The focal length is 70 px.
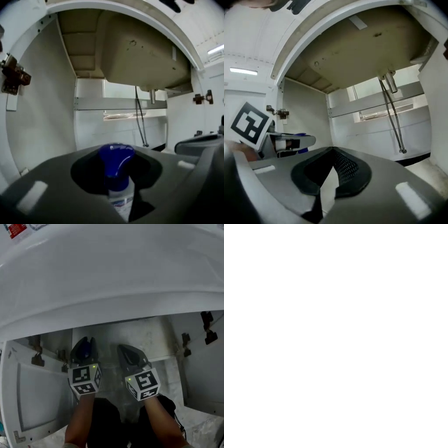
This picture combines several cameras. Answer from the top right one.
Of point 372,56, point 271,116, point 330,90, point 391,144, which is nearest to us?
point 372,56

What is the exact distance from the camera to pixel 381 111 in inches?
20.80

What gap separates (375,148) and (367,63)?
1.748 ft

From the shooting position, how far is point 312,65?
0.20 m

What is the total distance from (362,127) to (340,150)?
42.7 cm

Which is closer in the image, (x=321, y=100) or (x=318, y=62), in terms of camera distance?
(x=318, y=62)

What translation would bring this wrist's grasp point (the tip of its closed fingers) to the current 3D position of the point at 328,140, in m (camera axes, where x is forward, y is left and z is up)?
(0.392, 0.045, -0.170)

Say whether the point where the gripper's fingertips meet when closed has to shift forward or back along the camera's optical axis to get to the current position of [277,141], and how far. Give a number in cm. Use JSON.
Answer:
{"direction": "back", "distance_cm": 1.9}

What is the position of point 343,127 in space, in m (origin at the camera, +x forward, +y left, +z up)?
(0.553, -0.062, -0.129)

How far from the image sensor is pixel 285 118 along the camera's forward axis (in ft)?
0.87

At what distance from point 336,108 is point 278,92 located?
42.2cm

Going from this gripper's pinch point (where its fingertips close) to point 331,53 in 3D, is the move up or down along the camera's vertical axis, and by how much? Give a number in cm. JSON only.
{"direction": "up", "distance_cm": 23.9}

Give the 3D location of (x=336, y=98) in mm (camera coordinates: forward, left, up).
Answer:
(598, -6, 126)

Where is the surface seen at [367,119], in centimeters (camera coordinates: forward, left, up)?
(58.9, -29.4, -6.7)

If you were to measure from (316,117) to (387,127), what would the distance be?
50.1 centimetres

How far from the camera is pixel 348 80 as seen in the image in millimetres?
322

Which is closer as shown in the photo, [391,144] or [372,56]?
[372,56]

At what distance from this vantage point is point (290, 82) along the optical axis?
0.33 metres

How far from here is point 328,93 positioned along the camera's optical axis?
63.5 centimetres

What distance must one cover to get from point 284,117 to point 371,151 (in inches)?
23.80

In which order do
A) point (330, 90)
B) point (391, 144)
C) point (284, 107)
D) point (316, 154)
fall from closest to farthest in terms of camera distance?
point (316, 154) → point (284, 107) → point (391, 144) → point (330, 90)

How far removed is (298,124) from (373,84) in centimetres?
74.0

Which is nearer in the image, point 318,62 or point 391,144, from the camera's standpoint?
point 318,62

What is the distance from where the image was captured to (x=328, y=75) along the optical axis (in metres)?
0.26

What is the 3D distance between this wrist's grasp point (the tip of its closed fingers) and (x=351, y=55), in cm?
26.1

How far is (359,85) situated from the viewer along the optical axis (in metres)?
0.69

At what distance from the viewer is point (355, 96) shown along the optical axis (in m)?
0.70
